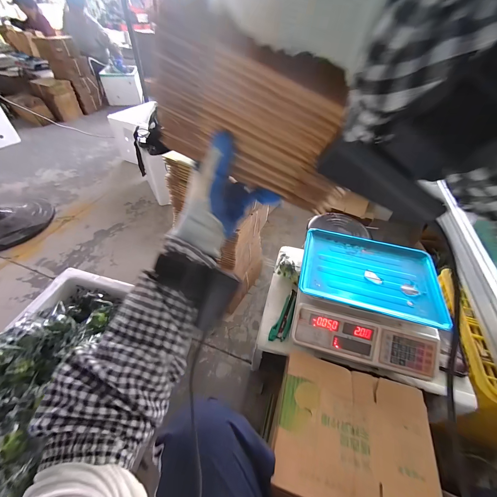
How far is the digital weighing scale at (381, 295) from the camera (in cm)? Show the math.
Edge pixels: (298, 286), (452, 321)
Physical span: about 41.7 cm
Span in the image = sqrt((452 - 298)^2 + (321 - 286)^2) = 158 px
Focal length: about 230 px
Distance from the camera = focal length * physical span / span in the image = 230 * 41.7 / 158 = 60.7 cm
